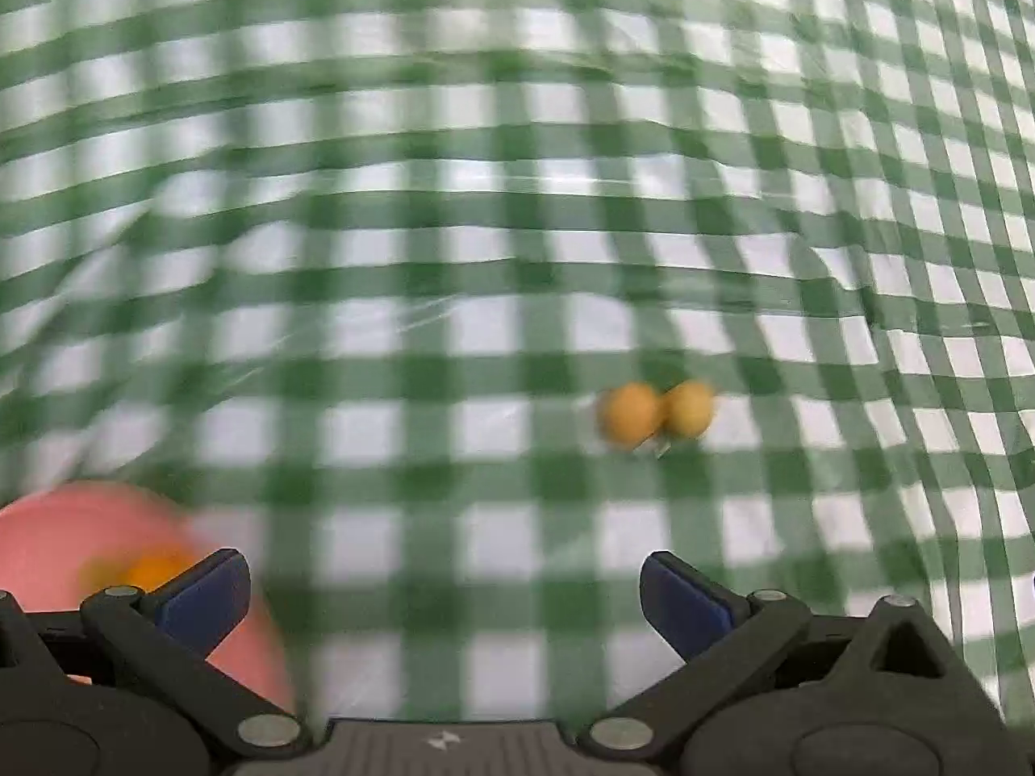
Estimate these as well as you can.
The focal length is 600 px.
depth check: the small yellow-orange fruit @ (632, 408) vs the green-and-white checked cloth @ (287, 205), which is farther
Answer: The green-and-white checked cloth.
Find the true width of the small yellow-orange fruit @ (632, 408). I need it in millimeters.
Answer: 31 mm.
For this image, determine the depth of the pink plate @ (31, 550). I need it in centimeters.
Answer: 22.4 cm.
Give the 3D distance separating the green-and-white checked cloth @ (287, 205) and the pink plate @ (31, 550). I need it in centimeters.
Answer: 24.3 cm.
